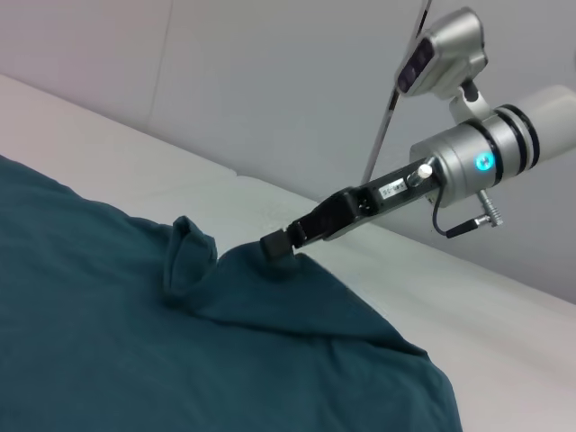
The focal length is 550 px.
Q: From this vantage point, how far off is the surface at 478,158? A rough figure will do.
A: 43 cm.
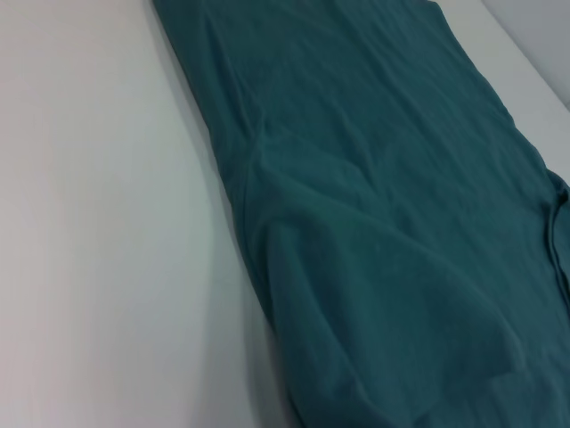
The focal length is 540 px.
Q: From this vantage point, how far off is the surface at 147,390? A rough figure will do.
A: 19 cm.
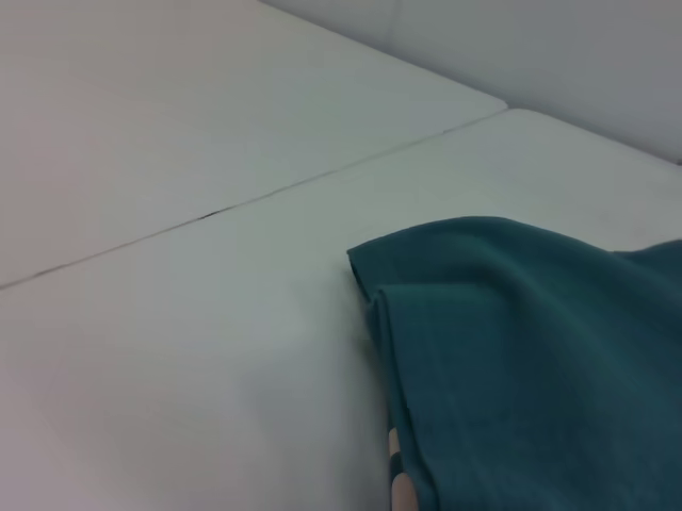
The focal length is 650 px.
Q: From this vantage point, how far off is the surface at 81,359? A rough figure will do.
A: 29 cm.
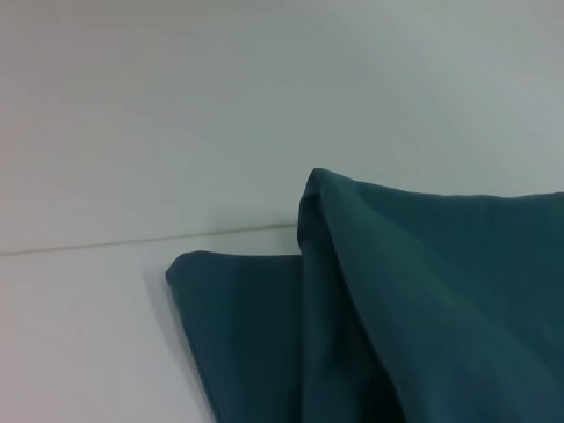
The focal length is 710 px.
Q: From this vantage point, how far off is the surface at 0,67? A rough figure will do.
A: 47 cm.
